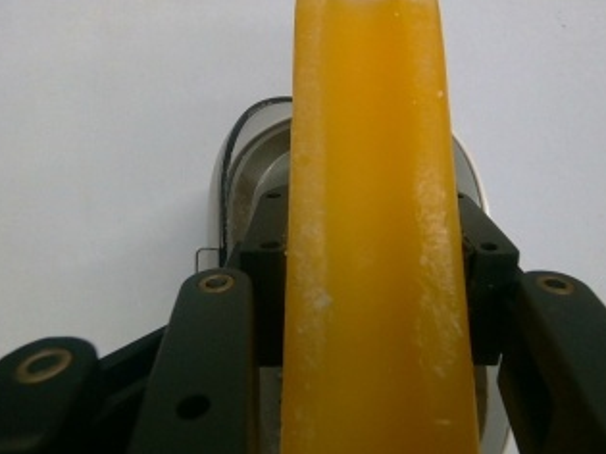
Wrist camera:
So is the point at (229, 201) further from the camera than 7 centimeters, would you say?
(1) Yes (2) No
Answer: 1
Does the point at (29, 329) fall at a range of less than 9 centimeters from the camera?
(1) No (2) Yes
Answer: 1
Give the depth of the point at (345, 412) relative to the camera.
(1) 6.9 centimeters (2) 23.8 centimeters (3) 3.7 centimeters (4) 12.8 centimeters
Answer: 1
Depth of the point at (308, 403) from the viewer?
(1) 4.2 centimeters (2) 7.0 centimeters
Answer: 2
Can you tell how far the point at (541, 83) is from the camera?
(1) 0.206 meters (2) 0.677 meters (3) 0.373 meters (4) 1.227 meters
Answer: 1
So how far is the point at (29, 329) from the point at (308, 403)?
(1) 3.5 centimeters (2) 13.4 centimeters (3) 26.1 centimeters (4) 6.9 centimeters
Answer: 2
